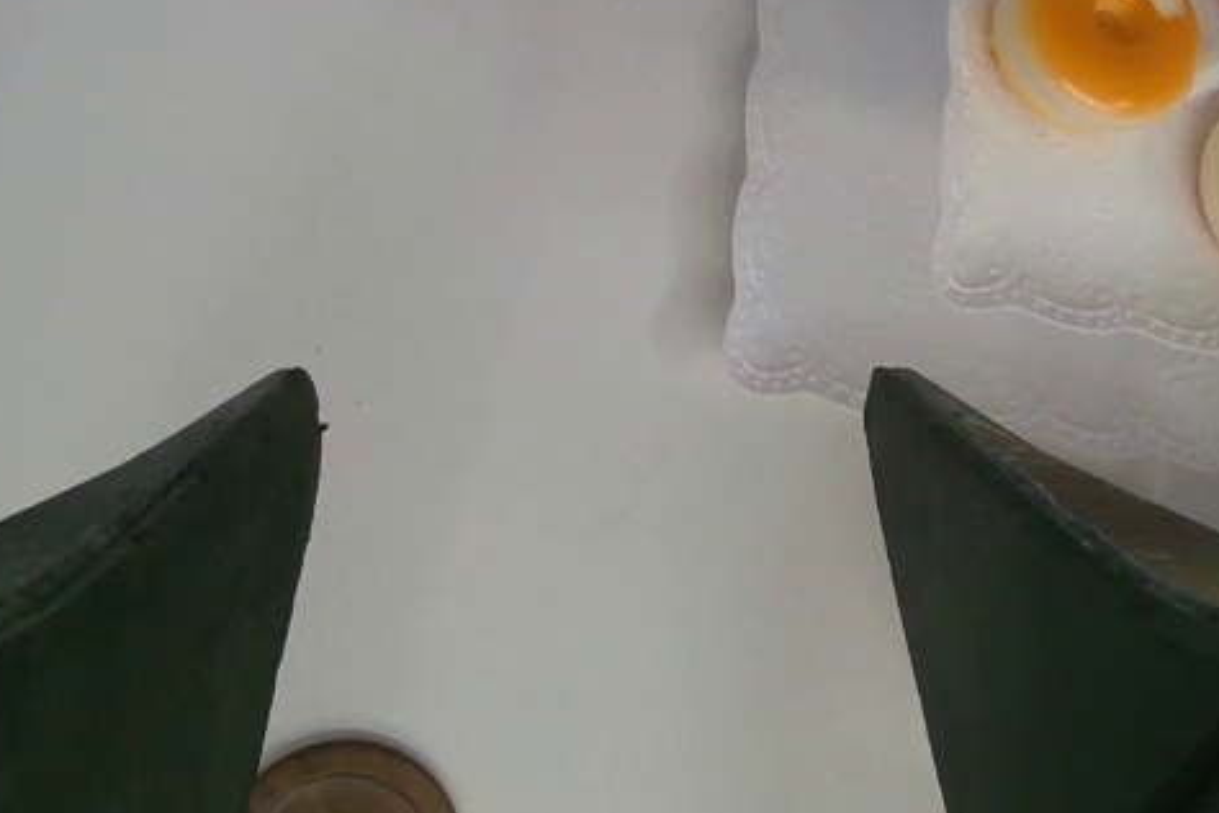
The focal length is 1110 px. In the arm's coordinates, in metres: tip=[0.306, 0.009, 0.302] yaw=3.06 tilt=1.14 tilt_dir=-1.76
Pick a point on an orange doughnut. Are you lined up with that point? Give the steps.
Orange doughnut: at (1094, 14)
Spot straight below the gripper: (426, 489)
Error right in the picture ≈ 0.191 m
Error up in the picture ≈ 0.140 m
Picture right, in the arm's axes = (cos(yaw), sin(yaw)) = (cos(3.06), sin(3.06)) = (-0.997, 0.082)
Picture up, in the arm's axes = (-sin(yaw), cos(yaw)) = (-0.082, -0.997)
Move = error right × picture right + error up × picture up = 0.191 × (-0.997, 0.082) + 0.140 × (-0.082, -0.997) = (-0.202, -0.124) m
Goal = tip + move = (0.306, 0.009) + (-0.202, -0.124) = (0.104, -0.115) m
Distance to move = √((-0.202)² + (-0.124)²) = 0.237 m
Lined up (within 0.02 m)? 0.237 ≥ 0.02, so no
